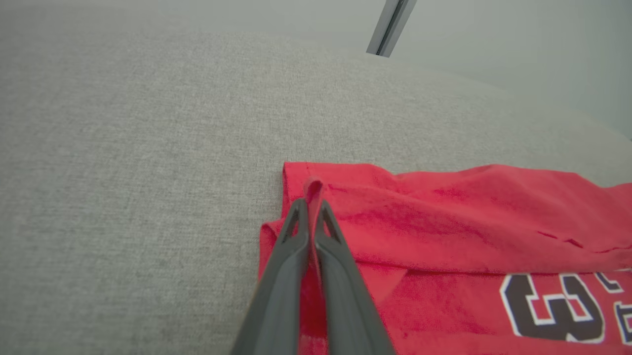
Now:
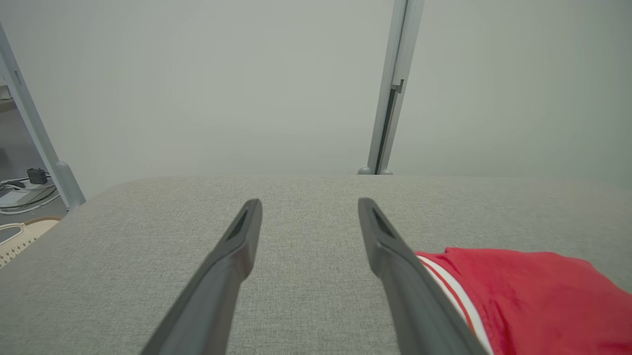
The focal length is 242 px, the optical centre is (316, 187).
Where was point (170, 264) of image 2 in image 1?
[96, 115]
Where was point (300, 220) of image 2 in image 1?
[298, 86]
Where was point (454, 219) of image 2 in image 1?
[482, 120]
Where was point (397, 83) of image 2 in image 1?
out of view
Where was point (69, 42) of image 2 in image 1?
out of view
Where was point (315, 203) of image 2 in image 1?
[317, 70]
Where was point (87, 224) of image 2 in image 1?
out of view
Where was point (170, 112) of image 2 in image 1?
out of view
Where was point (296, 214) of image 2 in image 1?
[291, 77]
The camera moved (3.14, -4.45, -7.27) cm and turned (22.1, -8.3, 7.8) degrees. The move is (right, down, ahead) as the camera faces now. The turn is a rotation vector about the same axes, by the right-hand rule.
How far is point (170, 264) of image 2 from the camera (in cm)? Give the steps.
Same point in image 1: (96, 115)
Lens distortion: too large to triangulate
Estimated depth ≈ 24.1 cm
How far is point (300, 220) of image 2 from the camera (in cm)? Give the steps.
Same point in image 1: (298, 86)
Lens distortion: small
Without the rotation = (298, 86) rotated by (-22.1, 8.3, -7.8) degrees = (327, 185)
Parallax in y = 185 - 220 = -35 px
Pixels from centre = 185 - 187 = -2 px
Depth = (focal length * move down - pixels from centre * move ahead) / parallax = (242 * (-4.45) - (-2) * (-7.27)) / (-35) = (-1076.9 - 14.54) / (-35) = -1091.44 / (-35) = 31.2 cm
